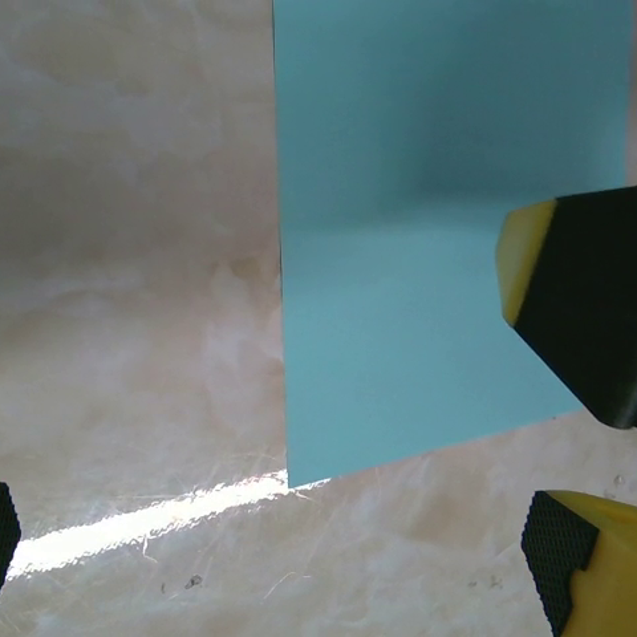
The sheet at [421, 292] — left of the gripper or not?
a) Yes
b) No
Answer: b) No
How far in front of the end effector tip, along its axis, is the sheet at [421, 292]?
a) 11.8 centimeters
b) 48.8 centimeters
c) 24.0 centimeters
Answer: a) 11.8 centimeters
